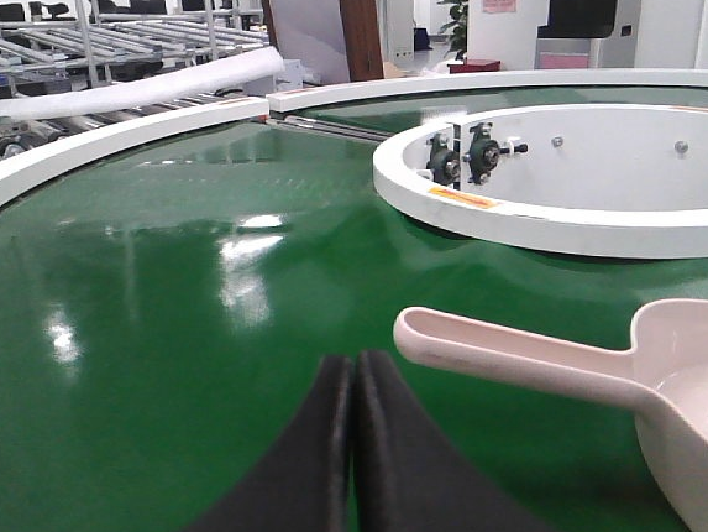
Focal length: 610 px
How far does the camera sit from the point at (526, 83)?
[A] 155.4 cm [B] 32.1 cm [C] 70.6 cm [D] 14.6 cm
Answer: [A]
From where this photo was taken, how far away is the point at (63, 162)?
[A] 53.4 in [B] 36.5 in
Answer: [B]
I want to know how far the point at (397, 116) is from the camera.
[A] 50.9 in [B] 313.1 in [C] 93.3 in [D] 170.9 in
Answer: [A]
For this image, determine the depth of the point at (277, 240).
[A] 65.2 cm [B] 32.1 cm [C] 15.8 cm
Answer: [A]
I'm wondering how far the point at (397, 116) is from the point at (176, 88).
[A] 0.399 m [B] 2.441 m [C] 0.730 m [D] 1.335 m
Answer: [C]
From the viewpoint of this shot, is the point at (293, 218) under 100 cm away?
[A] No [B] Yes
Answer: [B]
